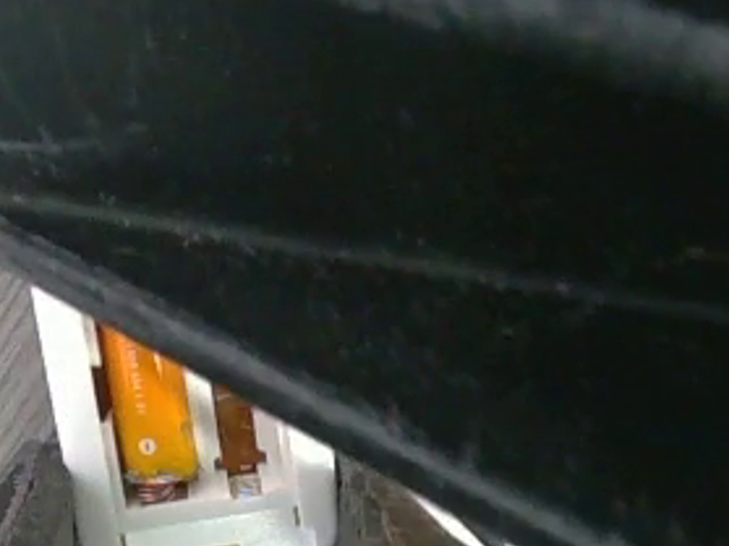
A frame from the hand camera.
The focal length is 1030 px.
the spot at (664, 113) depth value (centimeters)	4.5
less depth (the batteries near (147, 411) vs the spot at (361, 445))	spot at (361, 445)
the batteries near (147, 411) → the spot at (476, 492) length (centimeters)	8.8
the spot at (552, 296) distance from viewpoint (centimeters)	5.1
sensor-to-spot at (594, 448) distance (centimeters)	4.7
